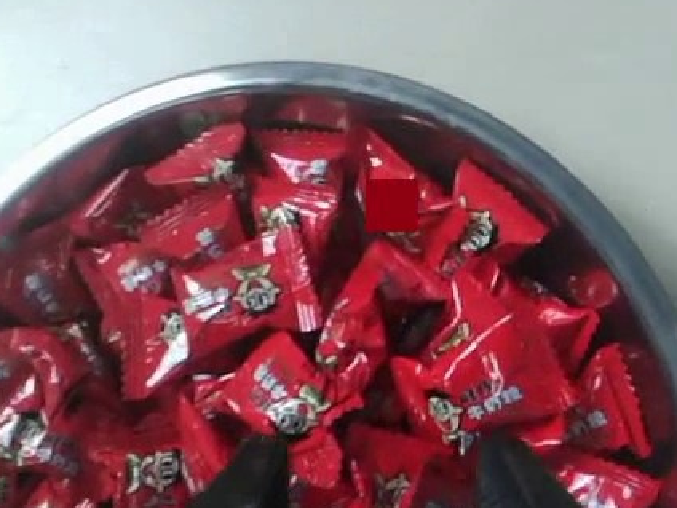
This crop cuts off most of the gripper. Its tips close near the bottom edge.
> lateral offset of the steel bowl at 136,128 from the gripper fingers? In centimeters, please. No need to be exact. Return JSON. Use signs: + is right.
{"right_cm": -7}
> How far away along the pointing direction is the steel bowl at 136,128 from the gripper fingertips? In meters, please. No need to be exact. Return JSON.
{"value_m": 0.13}
